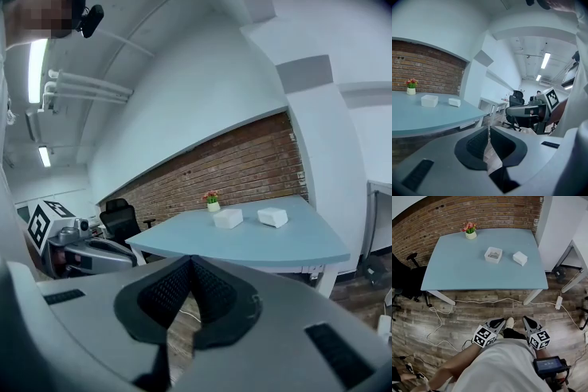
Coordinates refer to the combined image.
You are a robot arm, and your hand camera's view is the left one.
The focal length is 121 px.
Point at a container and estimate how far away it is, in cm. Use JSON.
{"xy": [227, 218], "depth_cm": 58.5}
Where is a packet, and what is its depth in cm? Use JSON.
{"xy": [272, 217], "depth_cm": 44.4}
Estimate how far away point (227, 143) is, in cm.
102.2
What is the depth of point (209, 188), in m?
1.235
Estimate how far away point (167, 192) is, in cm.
159.1
